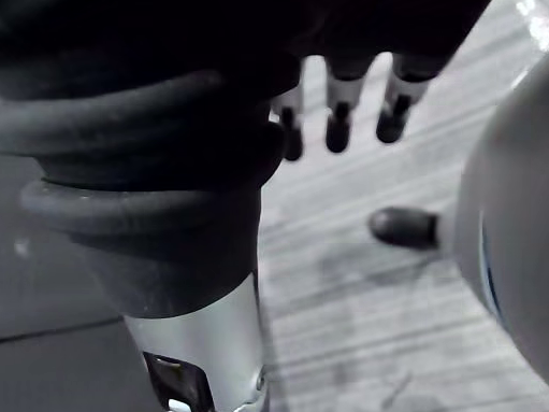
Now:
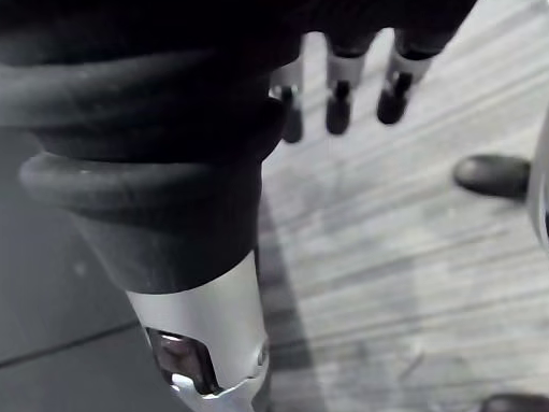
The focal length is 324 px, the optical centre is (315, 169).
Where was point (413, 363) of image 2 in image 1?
[398, 388]
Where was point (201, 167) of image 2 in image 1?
on the gripper
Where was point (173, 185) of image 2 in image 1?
on the gripper
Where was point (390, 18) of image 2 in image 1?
on the gripper
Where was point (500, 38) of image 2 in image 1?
[486, 58]
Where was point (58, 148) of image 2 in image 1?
on the gripper
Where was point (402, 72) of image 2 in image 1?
on the gripper
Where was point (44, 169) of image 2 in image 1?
on the gripper
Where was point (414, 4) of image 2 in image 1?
on the gripper
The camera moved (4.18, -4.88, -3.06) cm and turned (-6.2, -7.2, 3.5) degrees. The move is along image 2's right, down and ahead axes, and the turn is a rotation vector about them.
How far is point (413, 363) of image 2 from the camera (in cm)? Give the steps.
Same point in image 1: (398, 388)
Lens distortion: small
Without the rotation = (398, 388) rotated by (6.2, 7.2, -3.5) degrees = (448, 342)
Shift in x = 448 - 413 = 35 px
Pixels from centre = 448 - 315 = 133 px
Depth = (focal length · move right - pixels from centre · move ahead) / shift = (324 · 4.18 - 133 · (-3.06)) / 35 = (1354.32 - (-406.98)) / 35 = 1761.3 / 35 = 50.3 cm
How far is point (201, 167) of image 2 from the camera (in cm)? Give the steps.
Same point in image 1: it moves with the camera, so can't triangulate
Estimated depth ≈ 6.2 cm
